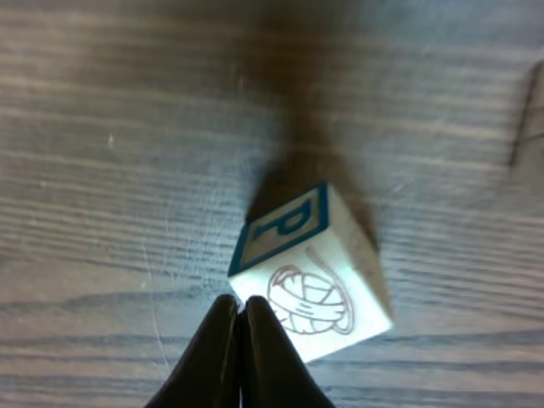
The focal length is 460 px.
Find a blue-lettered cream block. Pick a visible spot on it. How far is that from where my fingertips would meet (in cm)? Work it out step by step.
Where the fingertips would meet: pixel (237, 320), depth ≈ 9.5 cm
Blue-lettered cream block: pixel (306, 261), depth ≈ 10.6 cm
Ahead = object depth - fingertip depth = 10.6 - 9.5 = 1.1 cm
Right of the fingertips ≈ 1.6 cm
Down from the fingertips ≈ -1.0 cm
Straight-line distance = sqrt(ahead^2 + right^2 + down^2) = sqrt(1.1^2 + 1.6^2 + (-1.0)^2) = 2.2 cm
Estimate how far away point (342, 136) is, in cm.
12.5
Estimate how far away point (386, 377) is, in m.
0.148
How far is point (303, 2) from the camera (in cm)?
11.5
